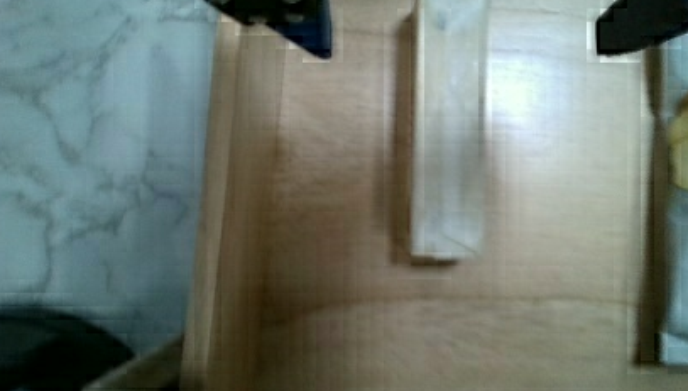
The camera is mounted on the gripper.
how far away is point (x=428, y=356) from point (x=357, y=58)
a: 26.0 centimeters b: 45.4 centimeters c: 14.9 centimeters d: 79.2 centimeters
c

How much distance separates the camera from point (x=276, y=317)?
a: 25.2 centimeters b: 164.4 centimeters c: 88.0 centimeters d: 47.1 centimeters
a

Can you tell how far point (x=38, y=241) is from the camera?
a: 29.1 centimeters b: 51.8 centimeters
a

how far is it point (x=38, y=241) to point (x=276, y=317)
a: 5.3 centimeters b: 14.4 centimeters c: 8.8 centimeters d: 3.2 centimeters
b

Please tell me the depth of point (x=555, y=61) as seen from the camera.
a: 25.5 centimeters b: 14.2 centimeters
a

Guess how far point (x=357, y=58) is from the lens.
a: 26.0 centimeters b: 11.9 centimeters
a

